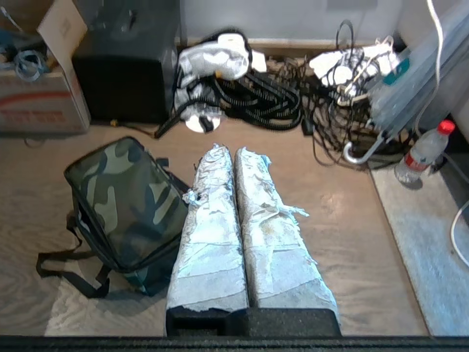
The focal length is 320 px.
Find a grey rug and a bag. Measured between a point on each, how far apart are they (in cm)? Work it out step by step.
Grey rug: pixel (467, 307), depth ≈ 73.8 cm
Bag: pixel (126, 216), depth ≈ 66.5 cm
Difference in the image plane ≈ 80.8 cm
Depth difference = 73.8 - 66.5 = 7.3 cm
Total distance = √(difference in the image plane² + depth difference²) = √(80.8² + 7.3²) = 81.1 cm
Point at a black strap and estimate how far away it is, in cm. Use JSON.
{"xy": [63, 255], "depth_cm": 78.9}
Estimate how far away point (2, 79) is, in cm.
86.2
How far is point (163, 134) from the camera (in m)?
1.031
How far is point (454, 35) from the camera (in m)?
0.711
